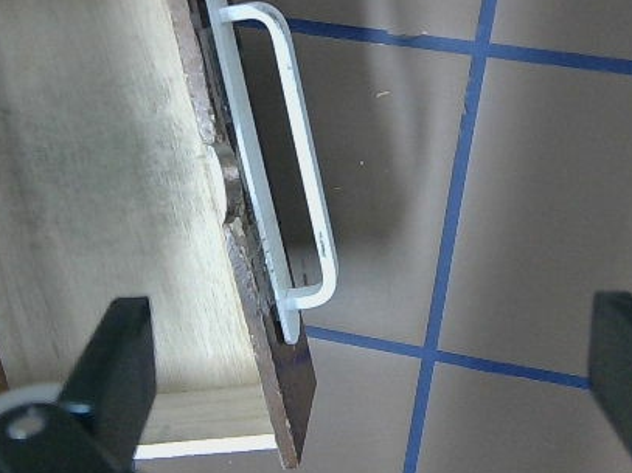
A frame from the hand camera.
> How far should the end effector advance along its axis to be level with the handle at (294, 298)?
200 millimeters.
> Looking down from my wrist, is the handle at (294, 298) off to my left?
Yes.
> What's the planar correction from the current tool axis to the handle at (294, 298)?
28 millimeters left; 90 millimeters down.
